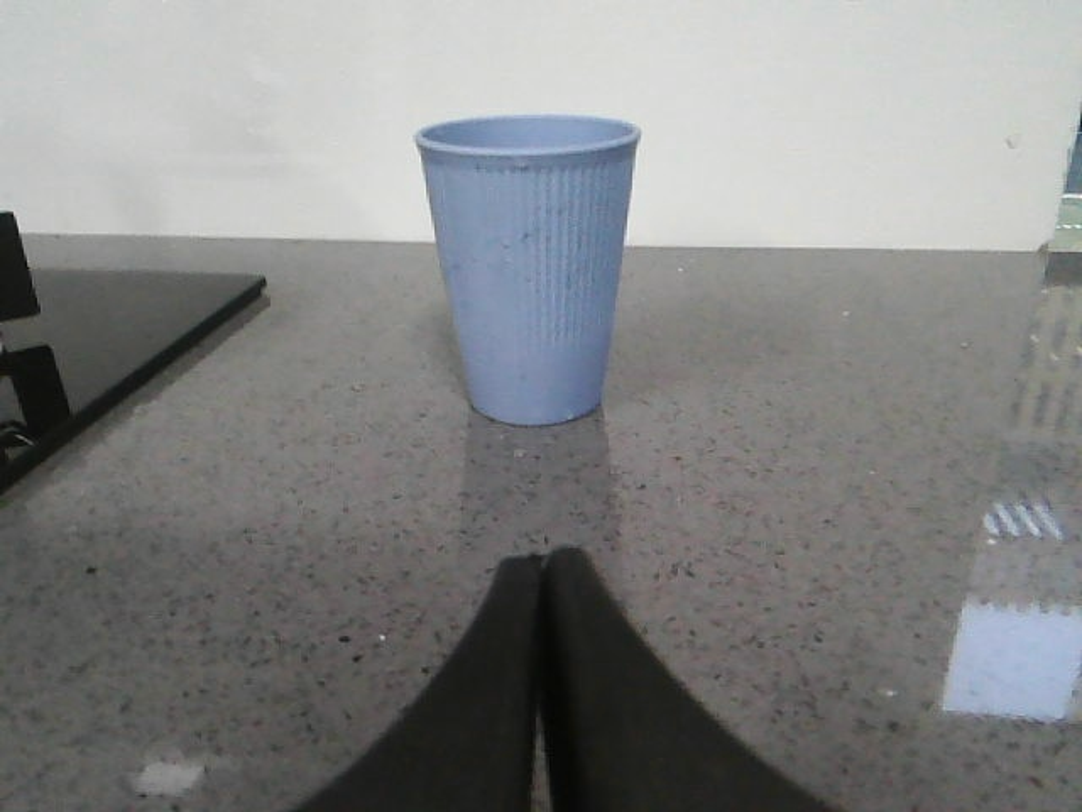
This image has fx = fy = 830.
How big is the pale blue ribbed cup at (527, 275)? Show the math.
Real size ~ 12.7 cm
Edge pixels: (527, 115), (527, 423)
Size in the image = 423 - 115 = 308 px
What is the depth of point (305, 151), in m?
0.545
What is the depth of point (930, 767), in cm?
18.7
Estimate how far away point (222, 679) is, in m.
0.212
